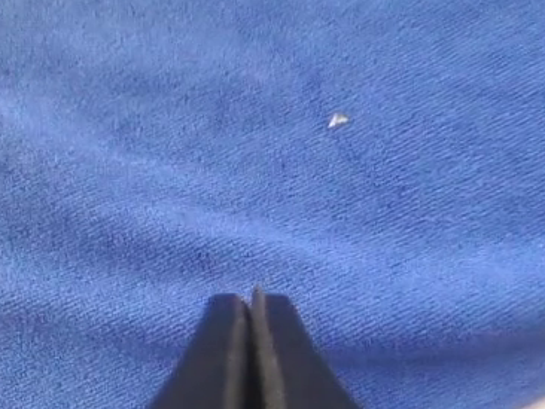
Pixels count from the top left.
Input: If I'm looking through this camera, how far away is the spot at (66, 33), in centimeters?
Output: about 23.0 centimeters
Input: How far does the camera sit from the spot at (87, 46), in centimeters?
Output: about 22.9 centimeters
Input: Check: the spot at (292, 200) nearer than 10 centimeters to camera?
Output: no
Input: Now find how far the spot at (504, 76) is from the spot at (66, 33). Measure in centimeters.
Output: about 13.6 centimeters
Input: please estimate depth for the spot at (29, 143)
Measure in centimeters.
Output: about 22.0 centimeters
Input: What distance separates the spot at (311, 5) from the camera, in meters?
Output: about 0.226 meters
